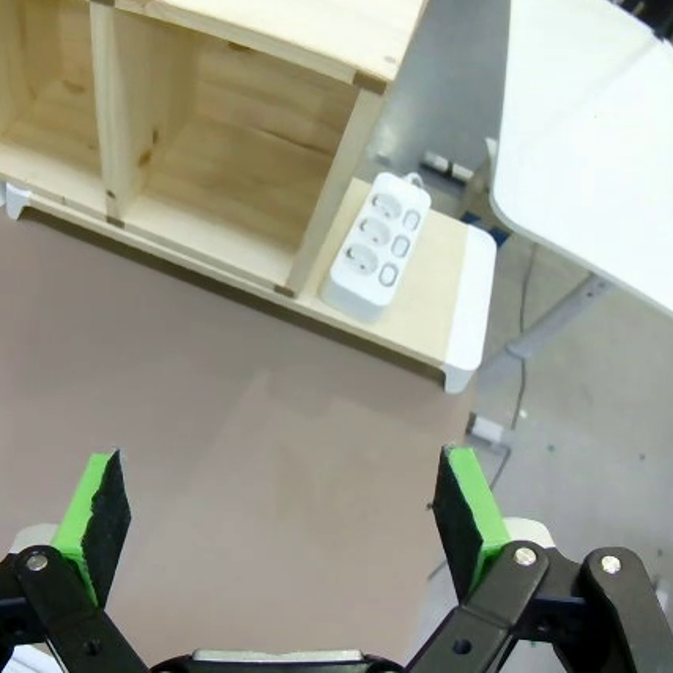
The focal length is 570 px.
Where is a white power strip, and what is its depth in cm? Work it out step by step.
Location: (377, 246)
Edges: (349, 232), (407, 261)
Apparent size = √((407 − 349)² + (261 − 232)²) = 65 px
Physical size ≈ 6.8 cm
Distance from the camera = focal length × physical size ÷ apparent size = 570 × 6.8 ÷ 65 = 59.6 cm
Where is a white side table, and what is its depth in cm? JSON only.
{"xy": [615, 152], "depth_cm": 93.6}
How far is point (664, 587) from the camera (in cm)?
142.7
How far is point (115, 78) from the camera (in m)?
0.42
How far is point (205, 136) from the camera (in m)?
0.64
